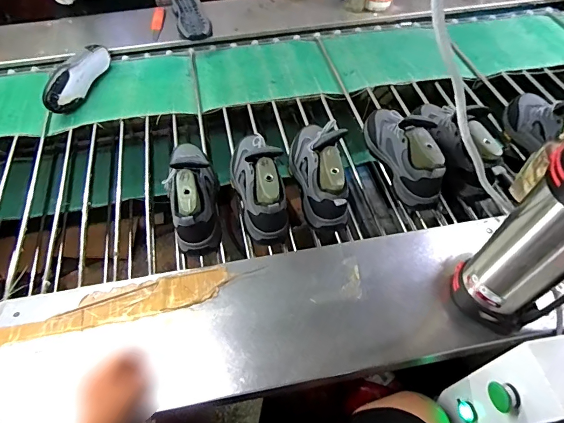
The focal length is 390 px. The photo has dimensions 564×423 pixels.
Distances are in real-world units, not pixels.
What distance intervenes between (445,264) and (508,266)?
0.511 ft

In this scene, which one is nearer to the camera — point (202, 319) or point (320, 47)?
point (202, 319)

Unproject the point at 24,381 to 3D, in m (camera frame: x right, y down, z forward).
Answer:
(-0.419, 0.276, 0.595)

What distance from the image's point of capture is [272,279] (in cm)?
71.9

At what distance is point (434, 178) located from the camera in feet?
2.666

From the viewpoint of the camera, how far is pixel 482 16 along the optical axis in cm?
139.8

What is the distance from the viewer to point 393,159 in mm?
896

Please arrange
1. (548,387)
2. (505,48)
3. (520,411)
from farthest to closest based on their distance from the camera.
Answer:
1. (505,48)
2. (520,411)
3. (548,387)

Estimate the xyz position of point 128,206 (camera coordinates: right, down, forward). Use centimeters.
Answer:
(-48.6, -1.6, 118.2)

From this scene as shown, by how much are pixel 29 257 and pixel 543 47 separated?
1740 millimetres

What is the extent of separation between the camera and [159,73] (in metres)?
1.140

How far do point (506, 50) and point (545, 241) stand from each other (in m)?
0.998

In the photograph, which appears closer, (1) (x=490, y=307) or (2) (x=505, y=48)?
(1) (x=490, y=307)

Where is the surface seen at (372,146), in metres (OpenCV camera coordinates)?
(0.214, -0.156, 0.948)

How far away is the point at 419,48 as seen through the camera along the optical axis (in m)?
1.217

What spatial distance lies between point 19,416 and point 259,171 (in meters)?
0.573

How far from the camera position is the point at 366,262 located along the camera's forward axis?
0.750m

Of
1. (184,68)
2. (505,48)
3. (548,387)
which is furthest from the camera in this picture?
(505,48)

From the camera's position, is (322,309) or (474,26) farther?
(474,26)

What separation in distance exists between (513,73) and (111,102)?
1172 mm

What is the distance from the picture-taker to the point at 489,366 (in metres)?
0.623

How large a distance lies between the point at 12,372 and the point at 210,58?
3.186 ft

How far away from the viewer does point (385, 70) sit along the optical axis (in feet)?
3.895
